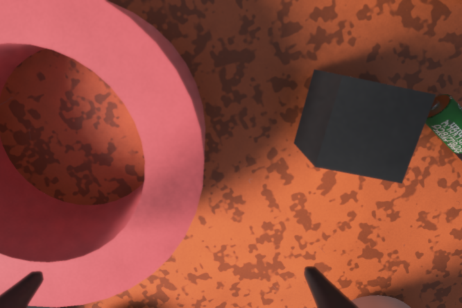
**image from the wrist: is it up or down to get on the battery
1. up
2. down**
1

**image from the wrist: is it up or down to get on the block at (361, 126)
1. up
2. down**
1

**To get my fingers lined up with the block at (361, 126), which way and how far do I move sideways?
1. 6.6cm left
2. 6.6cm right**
2

